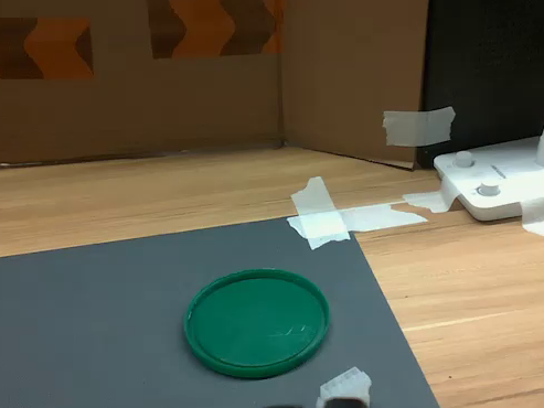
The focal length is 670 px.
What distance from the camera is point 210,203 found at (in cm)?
52.5

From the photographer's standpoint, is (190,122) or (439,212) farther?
(190,122)

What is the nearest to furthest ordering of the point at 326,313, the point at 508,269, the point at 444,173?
the point at 326,313, the point at 508,269, the point at 444,173

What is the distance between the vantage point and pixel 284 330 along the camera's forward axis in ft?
1.286

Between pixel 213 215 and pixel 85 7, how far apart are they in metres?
0.190

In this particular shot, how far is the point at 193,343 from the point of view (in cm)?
38.3

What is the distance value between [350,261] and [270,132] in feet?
0.615

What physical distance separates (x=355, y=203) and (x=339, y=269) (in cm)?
8.6

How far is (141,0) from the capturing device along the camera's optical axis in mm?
524

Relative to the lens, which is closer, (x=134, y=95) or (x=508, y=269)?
(x=508, y=269)

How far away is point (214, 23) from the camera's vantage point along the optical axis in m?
0.539

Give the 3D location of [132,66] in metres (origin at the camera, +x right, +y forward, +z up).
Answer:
(-0.114, 0.554, 0.113)

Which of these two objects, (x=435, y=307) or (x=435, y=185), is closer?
(x=435, y=307)

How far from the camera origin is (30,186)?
56.3 centimetres

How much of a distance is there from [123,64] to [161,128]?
0.065 metres

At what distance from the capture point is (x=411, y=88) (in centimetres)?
51.6

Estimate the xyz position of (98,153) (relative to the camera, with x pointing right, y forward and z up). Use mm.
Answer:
(-153, 596, 44)

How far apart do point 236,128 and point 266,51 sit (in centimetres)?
7.5

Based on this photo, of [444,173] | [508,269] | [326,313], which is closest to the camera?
[326,313]

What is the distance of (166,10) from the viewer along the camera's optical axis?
0.530m

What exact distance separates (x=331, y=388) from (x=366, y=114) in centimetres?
27.9

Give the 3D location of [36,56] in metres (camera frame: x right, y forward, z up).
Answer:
(-0.187, 0.543, 0.118)

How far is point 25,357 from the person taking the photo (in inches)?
15.33
